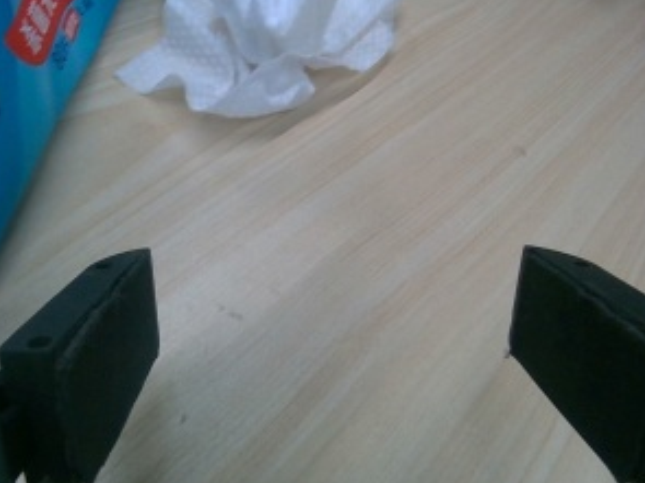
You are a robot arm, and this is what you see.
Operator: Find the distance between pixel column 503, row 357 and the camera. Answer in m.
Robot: approx. 0.156 meters
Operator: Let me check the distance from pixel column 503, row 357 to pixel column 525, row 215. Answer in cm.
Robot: approx. 6.4 centimeters
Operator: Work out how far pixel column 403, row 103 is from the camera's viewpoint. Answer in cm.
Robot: approx. 20.8 centimeters
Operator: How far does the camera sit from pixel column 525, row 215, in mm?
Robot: approx. 193 millimeters
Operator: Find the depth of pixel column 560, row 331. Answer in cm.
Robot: approx. 8.5 centimeters
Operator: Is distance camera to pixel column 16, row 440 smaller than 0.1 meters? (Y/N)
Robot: Y
